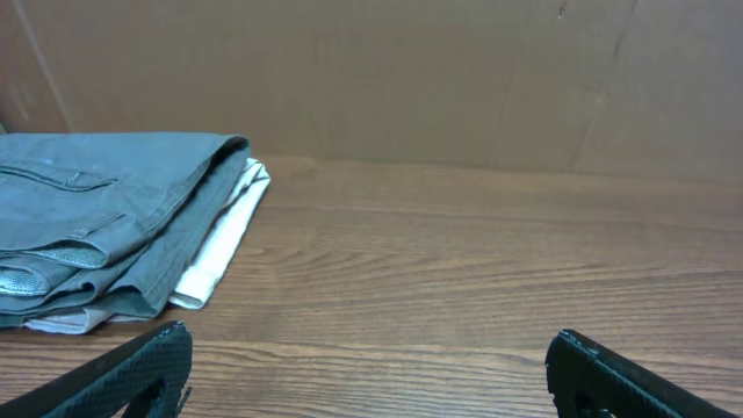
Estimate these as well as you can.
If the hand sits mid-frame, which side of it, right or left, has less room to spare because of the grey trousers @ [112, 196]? left
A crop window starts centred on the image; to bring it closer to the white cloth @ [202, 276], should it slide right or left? left
